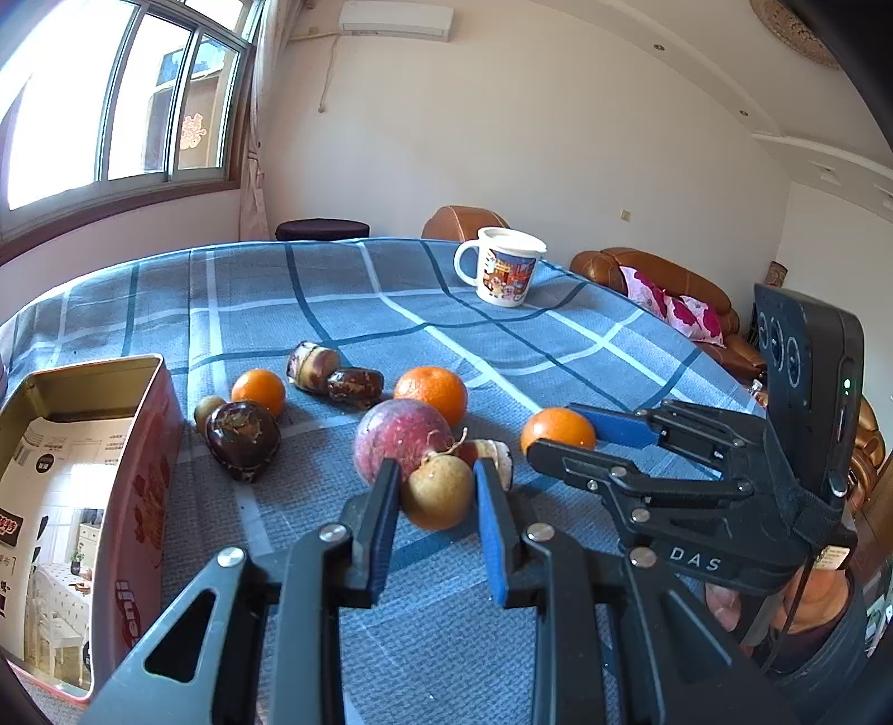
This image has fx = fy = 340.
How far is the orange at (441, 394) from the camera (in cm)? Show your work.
Physical span ≈ 4.5 cm
Edge pixels: (403, 374), (466, 407)
Apparent span = √((466 − 403)² + (407 − 374)²) = 71 px
Distance = focal length × physical span / apparent span = 340 × 4.5 / 71 = 21.5 cm
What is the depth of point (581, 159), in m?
2.08
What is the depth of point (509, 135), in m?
1.98
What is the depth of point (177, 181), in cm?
115.5
